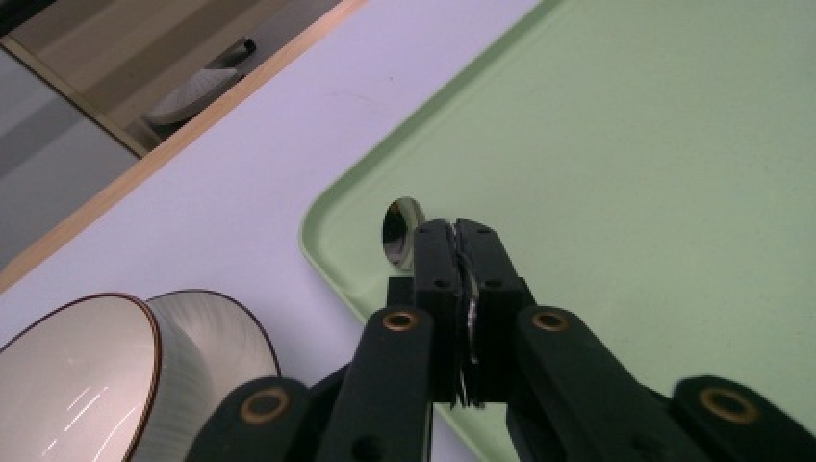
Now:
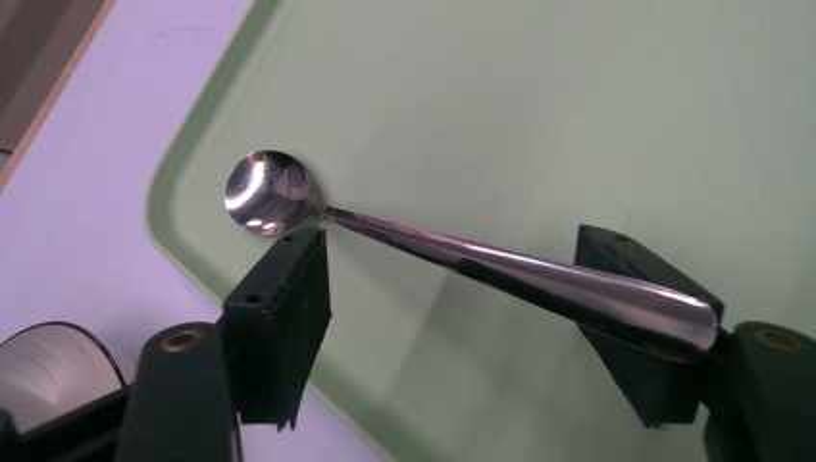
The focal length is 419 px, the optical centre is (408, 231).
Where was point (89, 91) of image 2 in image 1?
[256, 117]
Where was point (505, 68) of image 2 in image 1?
[638, 204]
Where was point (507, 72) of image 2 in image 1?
[640, 208]
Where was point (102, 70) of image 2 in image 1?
[272, 105]
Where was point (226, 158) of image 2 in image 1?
[377, 205]
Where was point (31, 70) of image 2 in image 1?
[159, 77]
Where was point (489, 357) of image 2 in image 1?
hidden
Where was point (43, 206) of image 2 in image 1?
[190, 195]
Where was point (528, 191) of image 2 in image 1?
[646, 302]
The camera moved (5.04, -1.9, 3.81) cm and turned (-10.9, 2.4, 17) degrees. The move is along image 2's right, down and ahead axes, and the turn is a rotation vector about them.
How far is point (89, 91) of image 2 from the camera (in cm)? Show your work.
Same point in image 1: (256, 117)
Lens distortion: small
Corrected for the turn = (256, 117) rotated by (10.9, -2.4, -17) degrees = (184, 82)
Shift in x = 184 − 89 = 95 px
Pixels from centre = 184 − 408 = -224 px
Depth = (focal length × move right − pixels from centre × move ahead) ÷ shift = (419 × 5.04 − (-224) × 3.81) ÷ 95 = (2111.76 − (-853.44)) ÷ 95 = 2965.2 ÷ 95 = 31.2 cm
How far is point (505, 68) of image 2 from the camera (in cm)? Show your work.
Same point in image 1: (638, 204)
Lens distortion: small
Corrected for the turn = (638, 204) rotated by (10.9, -2.4, -17) degrees = (596, 58)
Shift in x = 596 − 505 = 91 px
Pixels from centre = 596 − 408 = 188 px
Depth = (focal length × move right − pixels from centre × move ahead) ÷ shift = (419 × 5.04 − 188 × 3.81) ÷ 91 = (2111.76 − 716.28) ÷ 91 = 1395.48 ÷ 91 = 15.3 cm
